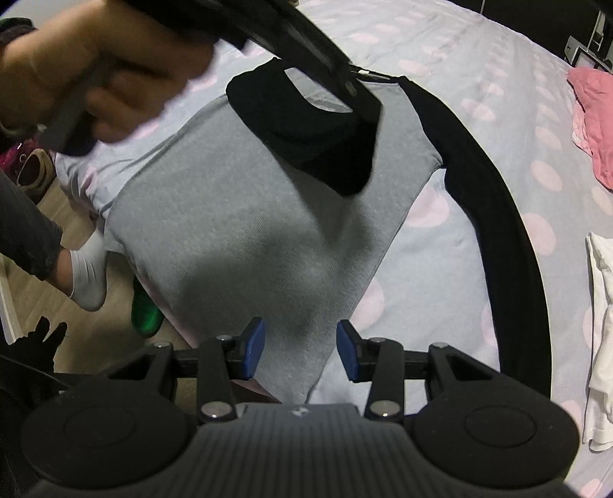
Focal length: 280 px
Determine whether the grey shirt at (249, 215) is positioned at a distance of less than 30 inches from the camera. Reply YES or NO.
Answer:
YES
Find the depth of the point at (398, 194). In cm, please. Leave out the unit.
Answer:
32.7
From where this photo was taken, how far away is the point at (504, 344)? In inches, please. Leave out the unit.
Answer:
9.7
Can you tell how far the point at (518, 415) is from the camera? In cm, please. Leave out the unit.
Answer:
4.3
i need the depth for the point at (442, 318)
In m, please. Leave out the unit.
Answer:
0.267
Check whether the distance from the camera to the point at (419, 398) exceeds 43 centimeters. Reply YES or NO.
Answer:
NO
